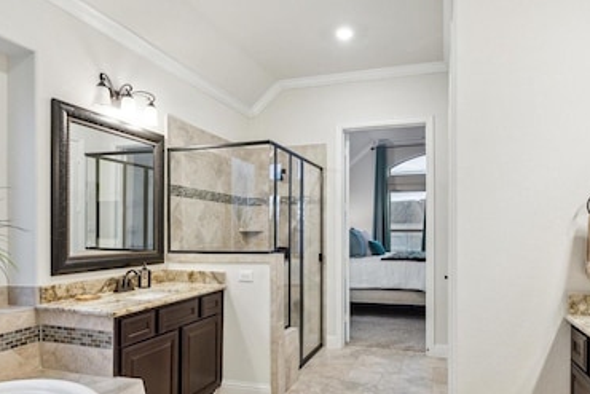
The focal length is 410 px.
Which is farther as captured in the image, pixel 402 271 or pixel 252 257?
pixel 402 271

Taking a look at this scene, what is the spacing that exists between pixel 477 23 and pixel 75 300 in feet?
8.63

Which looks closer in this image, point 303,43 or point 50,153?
point 50,153

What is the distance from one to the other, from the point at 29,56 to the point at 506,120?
8.30 feet

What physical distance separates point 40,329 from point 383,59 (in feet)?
11.3

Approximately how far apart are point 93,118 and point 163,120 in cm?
73

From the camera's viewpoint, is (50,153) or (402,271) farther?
(402,271)

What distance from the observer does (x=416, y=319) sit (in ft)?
17.1

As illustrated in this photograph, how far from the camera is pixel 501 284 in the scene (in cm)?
191

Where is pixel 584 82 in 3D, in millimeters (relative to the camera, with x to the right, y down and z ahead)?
(1360, -530, 1879)

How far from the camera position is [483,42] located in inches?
80.9

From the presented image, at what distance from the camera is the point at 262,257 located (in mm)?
2950

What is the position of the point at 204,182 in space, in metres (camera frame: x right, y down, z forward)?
(-0.78, -0.11, 3.67)

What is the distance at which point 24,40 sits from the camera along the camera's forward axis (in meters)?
2.30

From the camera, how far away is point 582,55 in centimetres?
189

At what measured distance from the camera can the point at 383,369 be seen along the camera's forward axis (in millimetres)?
3434

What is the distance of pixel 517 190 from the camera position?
1.93 m

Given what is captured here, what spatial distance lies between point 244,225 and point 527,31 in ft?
8.47

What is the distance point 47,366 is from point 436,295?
10.4ft

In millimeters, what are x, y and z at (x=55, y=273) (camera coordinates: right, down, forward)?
(-1337, 442, 2347)

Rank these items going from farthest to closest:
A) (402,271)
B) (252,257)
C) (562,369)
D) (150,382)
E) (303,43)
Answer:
(402,271), (303,43), (252,257), (150,382), (562,369)

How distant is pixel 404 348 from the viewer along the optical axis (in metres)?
4.00

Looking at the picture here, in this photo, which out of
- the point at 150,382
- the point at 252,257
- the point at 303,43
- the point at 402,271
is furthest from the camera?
the point at 402,271
